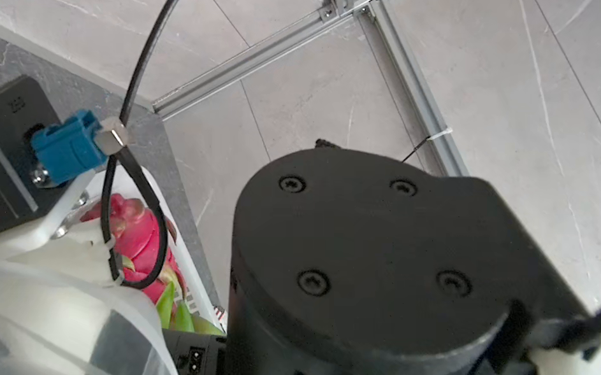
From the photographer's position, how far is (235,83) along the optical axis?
0.931 m

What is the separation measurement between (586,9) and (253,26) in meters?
0.530

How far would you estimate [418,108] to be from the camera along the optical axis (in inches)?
33.40

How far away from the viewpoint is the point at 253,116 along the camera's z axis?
925mm

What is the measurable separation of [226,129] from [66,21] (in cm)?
43.1

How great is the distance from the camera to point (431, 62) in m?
0.860

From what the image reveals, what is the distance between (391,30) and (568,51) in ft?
0.882

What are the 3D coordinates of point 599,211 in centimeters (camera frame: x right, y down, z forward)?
(44.9, 3.8, 82.0)

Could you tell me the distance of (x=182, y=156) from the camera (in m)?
0.948

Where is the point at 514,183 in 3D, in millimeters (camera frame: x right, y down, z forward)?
(341, -5, 838)

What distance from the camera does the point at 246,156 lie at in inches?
36.40

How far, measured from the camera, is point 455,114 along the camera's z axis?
85.5cm

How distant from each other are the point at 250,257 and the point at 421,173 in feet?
0.155

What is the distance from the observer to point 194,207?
0.940 metres

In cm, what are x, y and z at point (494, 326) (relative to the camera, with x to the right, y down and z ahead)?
(3.5, 2.5, 9.2)

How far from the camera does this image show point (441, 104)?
0.857 metres

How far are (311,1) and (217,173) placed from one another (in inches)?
14.56
